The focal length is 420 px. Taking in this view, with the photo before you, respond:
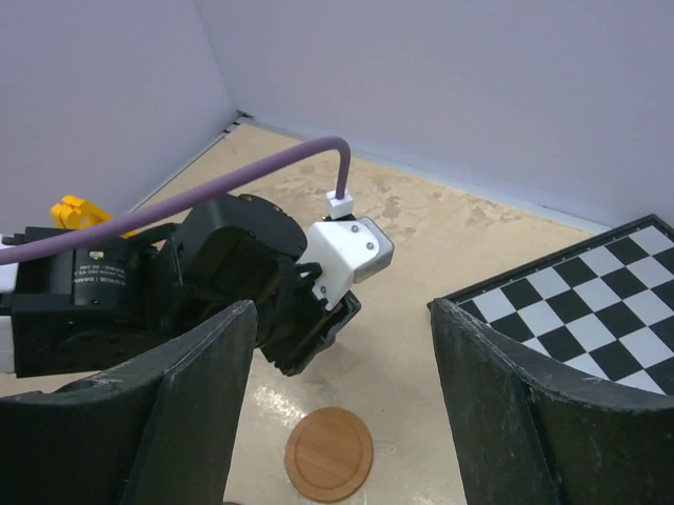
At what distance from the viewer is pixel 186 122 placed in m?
0.804

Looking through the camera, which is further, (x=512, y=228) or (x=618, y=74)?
(x=512, y=228)

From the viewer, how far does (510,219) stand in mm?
573

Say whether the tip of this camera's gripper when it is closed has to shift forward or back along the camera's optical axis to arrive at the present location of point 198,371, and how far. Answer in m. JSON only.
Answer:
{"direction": "back", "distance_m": 0.056}

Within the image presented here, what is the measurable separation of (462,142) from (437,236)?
15.0cm

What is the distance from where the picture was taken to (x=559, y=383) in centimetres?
7.3

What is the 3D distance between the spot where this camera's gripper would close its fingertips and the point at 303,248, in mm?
120

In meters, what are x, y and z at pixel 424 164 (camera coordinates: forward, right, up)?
(0.669, 0.128, 0.152)

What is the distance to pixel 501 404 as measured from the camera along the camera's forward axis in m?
0.083

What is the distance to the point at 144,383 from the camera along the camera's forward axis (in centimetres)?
7.4

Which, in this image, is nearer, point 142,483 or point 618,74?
point 142,483

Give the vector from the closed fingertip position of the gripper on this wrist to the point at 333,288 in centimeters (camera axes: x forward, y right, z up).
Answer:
(18.0, -0.8, -0.6)

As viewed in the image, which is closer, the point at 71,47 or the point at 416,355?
the point at 416,355

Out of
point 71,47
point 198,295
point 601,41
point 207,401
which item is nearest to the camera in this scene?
point 207,401

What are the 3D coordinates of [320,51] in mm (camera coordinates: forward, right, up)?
(640, -38, 323)

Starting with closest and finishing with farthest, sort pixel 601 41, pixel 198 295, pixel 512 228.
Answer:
pixel 198 295 < pixel 601 41 < pixel 512 228

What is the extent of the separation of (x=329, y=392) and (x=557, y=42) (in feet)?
1.497

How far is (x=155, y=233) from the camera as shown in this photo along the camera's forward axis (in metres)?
0.282

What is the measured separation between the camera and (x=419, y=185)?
2.110ft

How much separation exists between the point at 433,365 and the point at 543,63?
364mm

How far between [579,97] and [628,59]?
0.058 metres

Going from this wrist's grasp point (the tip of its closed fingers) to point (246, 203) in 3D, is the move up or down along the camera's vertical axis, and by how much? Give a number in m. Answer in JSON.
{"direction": "up", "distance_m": 0.052}

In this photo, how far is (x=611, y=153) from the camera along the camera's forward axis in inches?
19.36

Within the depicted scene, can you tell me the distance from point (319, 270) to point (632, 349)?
33.3cm

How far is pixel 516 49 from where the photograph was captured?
47.2 centimetres

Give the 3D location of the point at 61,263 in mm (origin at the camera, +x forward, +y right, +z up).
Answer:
(226, -156, -3)

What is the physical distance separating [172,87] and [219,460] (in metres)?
0.794
